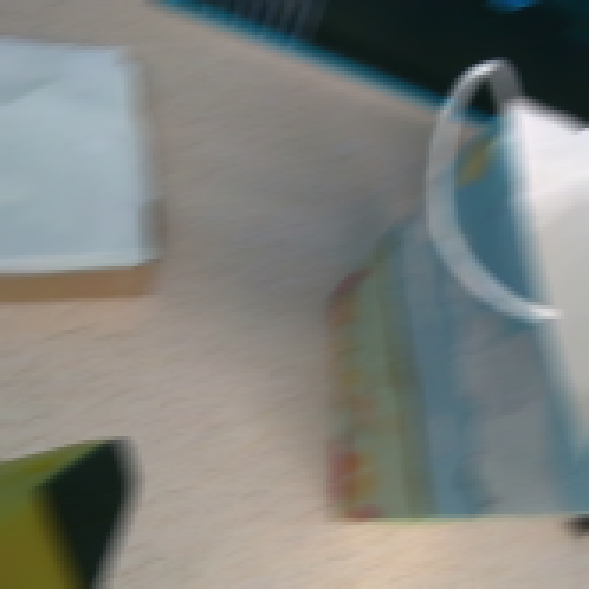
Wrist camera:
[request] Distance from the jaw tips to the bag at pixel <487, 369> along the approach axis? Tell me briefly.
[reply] Roughly 12.6 centimeters.
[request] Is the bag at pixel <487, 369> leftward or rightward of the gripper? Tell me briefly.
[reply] Right, judging by the image.
